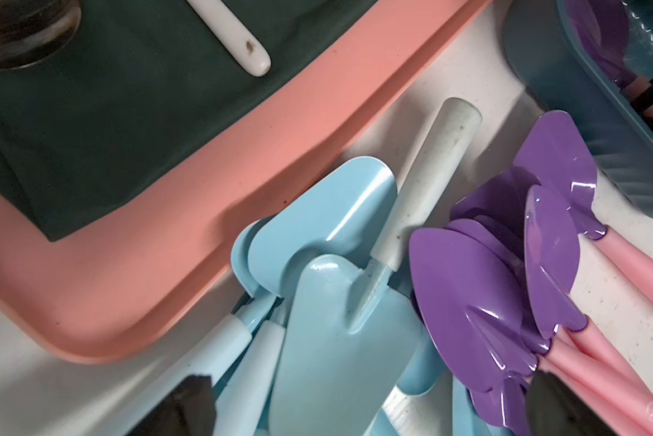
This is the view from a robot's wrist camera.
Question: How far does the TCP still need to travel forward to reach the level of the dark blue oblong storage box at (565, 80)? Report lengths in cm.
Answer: ~19.1 cm

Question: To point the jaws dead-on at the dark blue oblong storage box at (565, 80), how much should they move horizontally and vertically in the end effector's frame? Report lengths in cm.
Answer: right: 13.1 cm; up: 2.7 cm

